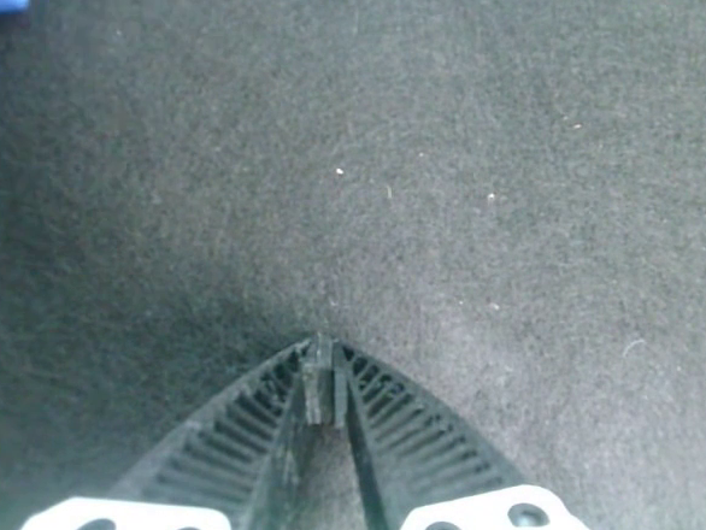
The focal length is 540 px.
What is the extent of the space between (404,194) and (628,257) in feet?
0.21

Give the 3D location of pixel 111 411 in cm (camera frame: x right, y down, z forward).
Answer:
(-5.7, 3.4, 13.0)

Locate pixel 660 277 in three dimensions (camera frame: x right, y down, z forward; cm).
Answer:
(8.5, 0.4, 14.9)

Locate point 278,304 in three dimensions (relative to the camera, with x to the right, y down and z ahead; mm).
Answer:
(-19, 10, 137)

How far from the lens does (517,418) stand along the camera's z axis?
0.14 m

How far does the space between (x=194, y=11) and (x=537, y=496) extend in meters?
0.13

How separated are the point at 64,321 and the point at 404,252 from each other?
0.274 ft

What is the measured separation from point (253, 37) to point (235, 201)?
0.139 ft

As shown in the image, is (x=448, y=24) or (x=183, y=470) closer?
(x=183, y=470)

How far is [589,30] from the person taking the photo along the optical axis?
15.0cm

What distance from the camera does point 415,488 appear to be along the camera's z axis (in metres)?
0.08

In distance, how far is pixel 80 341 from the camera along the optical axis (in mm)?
129

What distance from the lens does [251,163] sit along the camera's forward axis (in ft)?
0.45

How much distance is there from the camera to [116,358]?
0.428ft

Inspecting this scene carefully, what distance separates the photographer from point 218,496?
0.271 feet

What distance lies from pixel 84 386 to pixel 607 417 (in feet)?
0.44

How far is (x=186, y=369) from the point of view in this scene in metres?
0.13

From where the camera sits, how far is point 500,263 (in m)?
0.15

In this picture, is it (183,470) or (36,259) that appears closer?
(183,470)

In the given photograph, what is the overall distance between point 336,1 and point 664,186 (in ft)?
0.34

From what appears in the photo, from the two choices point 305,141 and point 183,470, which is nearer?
point 183,470
